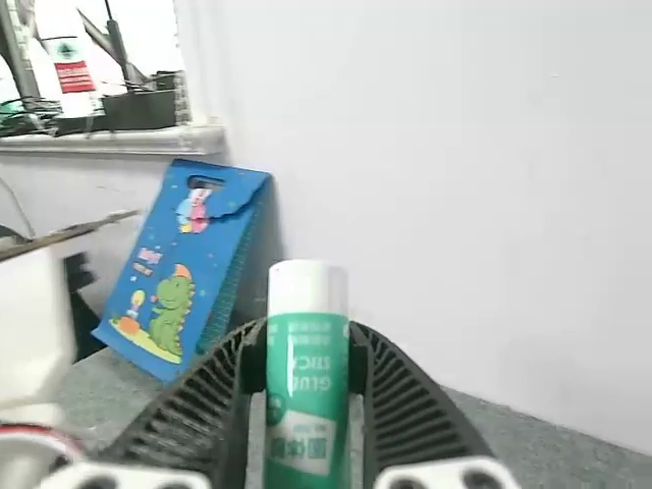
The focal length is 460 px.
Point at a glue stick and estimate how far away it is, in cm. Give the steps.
Position in the image: (307, 455)
Edges: (266, 374), (347, 374)
Span in the image = 347 − 266 = 81 px
Real span ≈ 2.0 cm
Distance from the camera = focal length × real span / span in the image = 460 × 2.0 / 81 = 11.4 cm
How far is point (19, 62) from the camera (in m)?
1.065
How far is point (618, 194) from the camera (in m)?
0.340
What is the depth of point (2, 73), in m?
1.054
